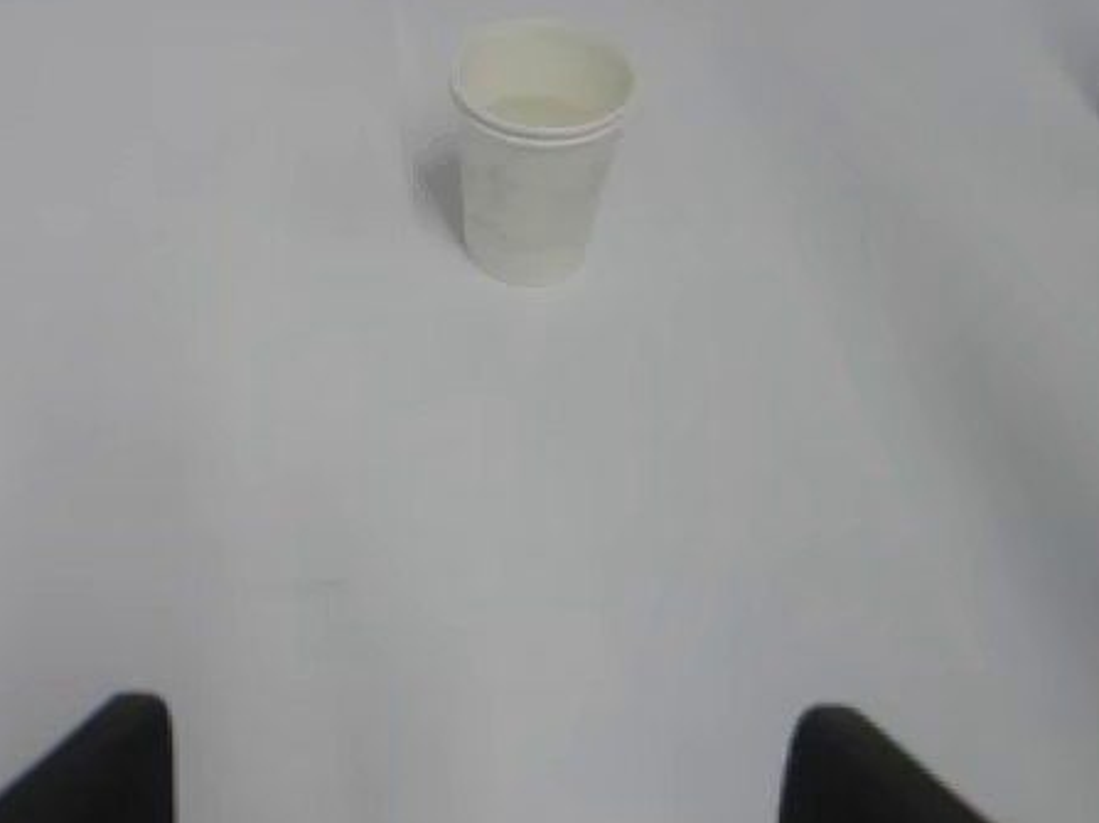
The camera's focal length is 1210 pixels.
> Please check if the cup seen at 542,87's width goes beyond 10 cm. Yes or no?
No
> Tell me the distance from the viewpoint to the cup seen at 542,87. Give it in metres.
Approx. 0.490 m
